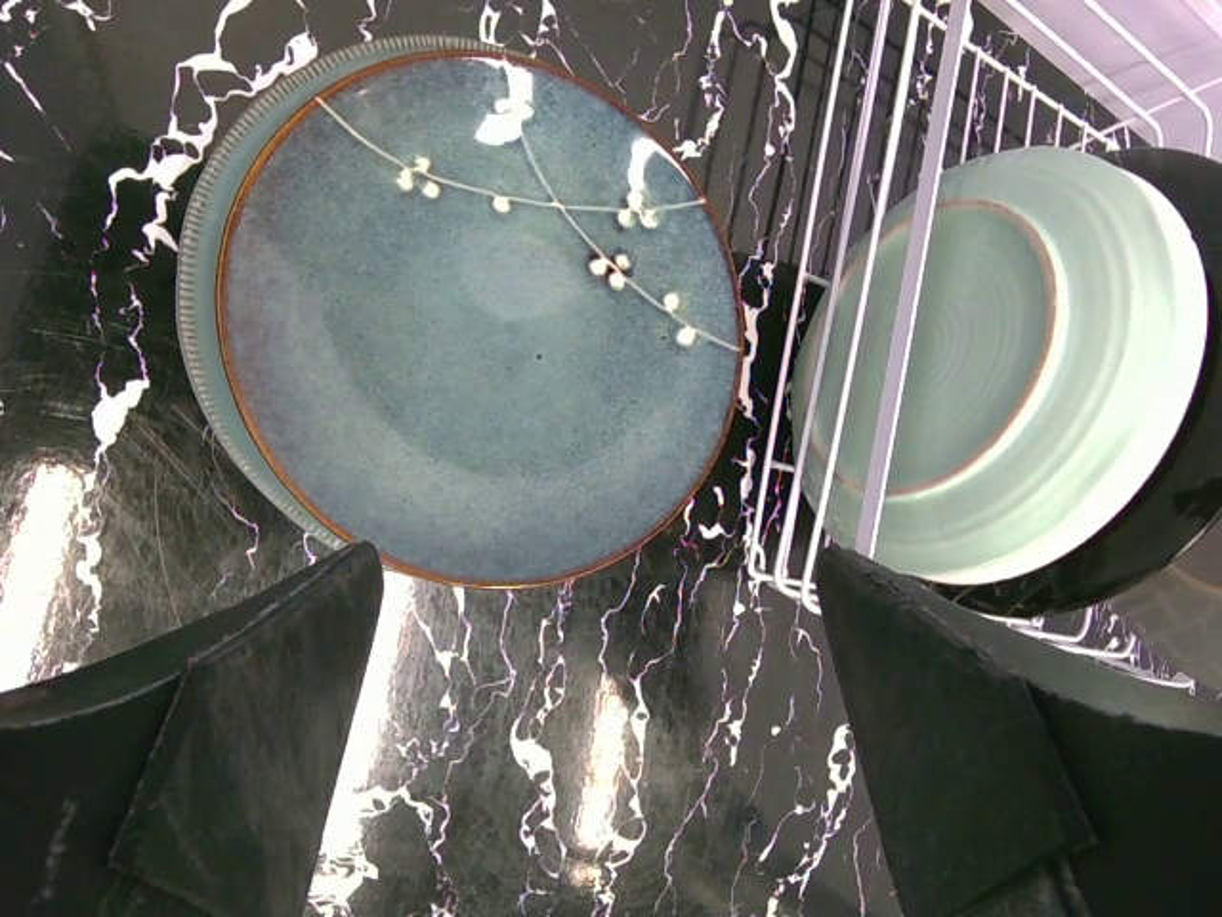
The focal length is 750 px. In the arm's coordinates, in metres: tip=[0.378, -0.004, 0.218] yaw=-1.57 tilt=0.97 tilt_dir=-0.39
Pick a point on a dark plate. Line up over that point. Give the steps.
Dark plate: at (1177, 501)
Where the gripper would land: (411, 512)
Gap right in the picture ≈ 0.242 m
Gap up in the picture ≈ 0.008 m
Picture right, in the arm's axes = (cos(yaw), sin(yaw)) = (cos(-1.57), sin(-1.57)) = (0.001, -1.000)
Picture up, in the arm's axes = (-sin(yaw), cos(yaw)) = (1.000, 0.001)
Move = gap right × picture right + gap up × picture up = 0.242 × (0.001, -1.000) + 0.008 × (1.000, 0.001) = (0.008, -0.242) m
Target = tip + move = (0.378, -0.004) + (0.008, -0.242) = (0.386, -0.246) m
Distance to move = √(0.008² + (-0.242)²) = 0.242 m
Lined up already (within 0.02 m)? 0.242 ≥ 0.02, so no
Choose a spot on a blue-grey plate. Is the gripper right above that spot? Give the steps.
Blue-grey plate: at (461, 316)
Where the gripper would land: (411, 512)
Gap right in the picture ≈ 0.022 m
Gap up in the picture ≈ 0.079 m
Picture right, in the arm's axes = (cos(yaw), sin(yaw)) = (cos(-1.57), sin(-1.57)) = (0.001, -1.000)
Picture up, in the arm's axes = (-sin(yaw), cos(yaw)) = (1.000, 0.001)
Move = gap right × picture right + gap up × picture up = 0.022 × (0.001, -1.000) + 0.079 × (1.000, 0.001) = (0.079, -0.022) m
Target = tip + move = (0.378, -0.004) + (0.079, -0.022) = (0.457, -0.026) m
Distance to move = √(0.079² + (-0.022)²) = 0.082 m
Lined up (within 0.02 m)? 0.082 ≥ 0.02, so no
